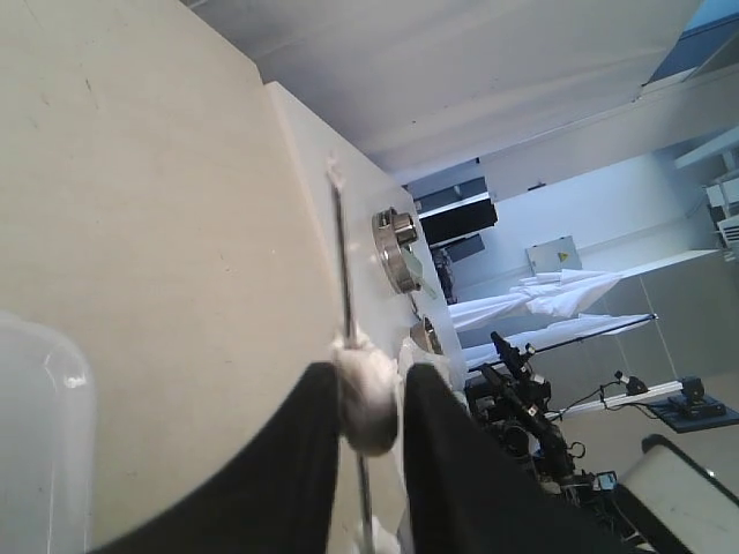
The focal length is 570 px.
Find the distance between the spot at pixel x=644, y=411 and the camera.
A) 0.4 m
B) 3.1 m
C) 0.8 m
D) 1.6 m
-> D
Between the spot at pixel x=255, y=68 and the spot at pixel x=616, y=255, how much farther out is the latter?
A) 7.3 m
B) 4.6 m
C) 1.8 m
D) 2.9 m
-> B
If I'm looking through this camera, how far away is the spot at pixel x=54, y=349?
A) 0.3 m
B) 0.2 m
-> A
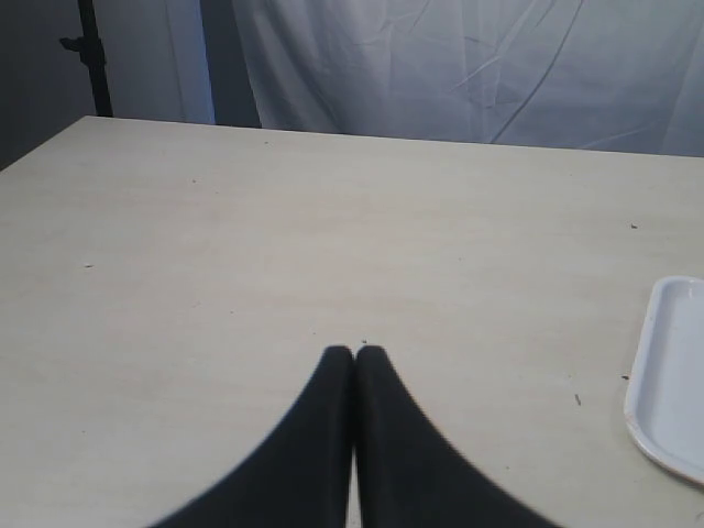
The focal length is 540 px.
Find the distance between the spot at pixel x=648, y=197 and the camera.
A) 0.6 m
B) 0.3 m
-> A
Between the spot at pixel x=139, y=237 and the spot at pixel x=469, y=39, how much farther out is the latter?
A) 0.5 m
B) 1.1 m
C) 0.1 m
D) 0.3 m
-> D
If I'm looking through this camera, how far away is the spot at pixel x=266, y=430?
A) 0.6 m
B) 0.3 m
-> B
